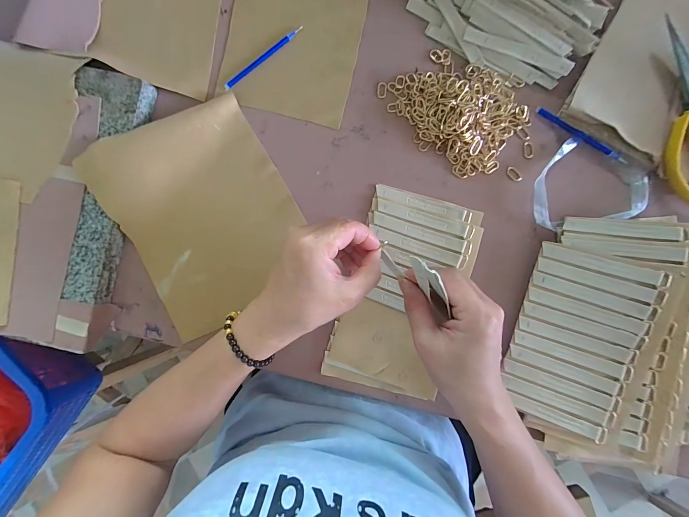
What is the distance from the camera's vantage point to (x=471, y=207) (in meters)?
0.329

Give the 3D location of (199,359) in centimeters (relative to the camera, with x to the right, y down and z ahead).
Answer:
(-12.8, 9.0, 26.3)

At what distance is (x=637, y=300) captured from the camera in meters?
0.288

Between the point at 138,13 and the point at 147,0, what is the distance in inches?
0.72

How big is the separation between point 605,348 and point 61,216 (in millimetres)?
571

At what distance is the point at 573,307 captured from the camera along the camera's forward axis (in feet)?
1.009

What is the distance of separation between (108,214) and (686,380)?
594 mm

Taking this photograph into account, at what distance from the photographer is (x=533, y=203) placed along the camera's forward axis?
1.044 feet

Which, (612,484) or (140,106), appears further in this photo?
(612,484)

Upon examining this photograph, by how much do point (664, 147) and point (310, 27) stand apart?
399 mm

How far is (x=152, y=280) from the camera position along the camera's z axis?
0.333 m

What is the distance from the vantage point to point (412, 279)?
26.4 cm

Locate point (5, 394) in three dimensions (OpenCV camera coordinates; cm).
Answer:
(-49.6, 20.0, 43.2)

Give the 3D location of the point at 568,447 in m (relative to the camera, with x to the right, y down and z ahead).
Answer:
(0.226, 0.192, 0.306)

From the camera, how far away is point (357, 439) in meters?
0.285

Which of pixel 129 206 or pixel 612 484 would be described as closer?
pixel 129 206

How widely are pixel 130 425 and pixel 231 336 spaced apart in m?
0.127

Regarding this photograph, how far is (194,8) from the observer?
34.1 centimetres

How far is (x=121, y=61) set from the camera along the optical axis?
1.066 feet

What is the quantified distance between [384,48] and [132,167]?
0.304m
